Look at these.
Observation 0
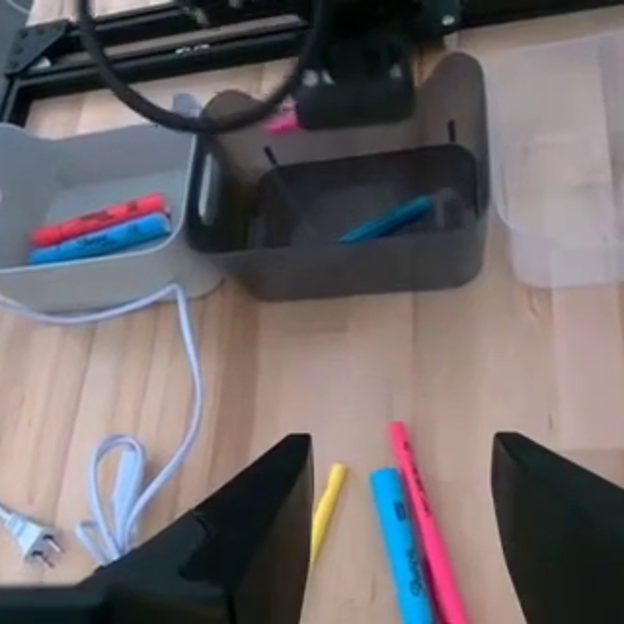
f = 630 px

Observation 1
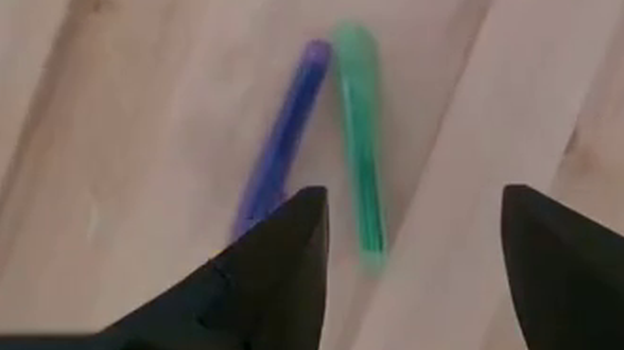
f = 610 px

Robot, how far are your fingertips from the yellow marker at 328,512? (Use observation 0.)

The yellow marker at 328,512 is 30.0 cm away.

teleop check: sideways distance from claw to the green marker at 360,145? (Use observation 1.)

Something like 1.2 cm left.

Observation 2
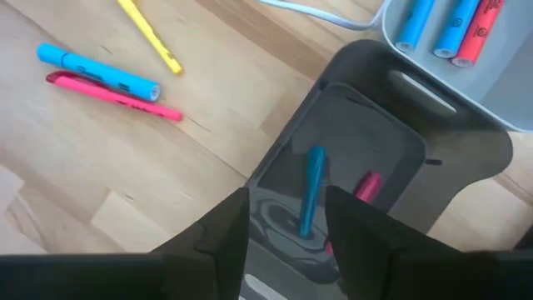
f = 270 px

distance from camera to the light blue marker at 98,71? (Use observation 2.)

The camera is 25.3 cm from the light blue marker at 98,71.

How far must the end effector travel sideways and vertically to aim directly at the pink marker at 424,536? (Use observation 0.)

Shift it 3.3 cm right and 17.3 cm down.

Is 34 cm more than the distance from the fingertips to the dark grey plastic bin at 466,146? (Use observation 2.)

Yes.

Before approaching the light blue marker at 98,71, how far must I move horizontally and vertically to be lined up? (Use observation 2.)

Move the gripper 16.7 cm left and 3.8 cm up.

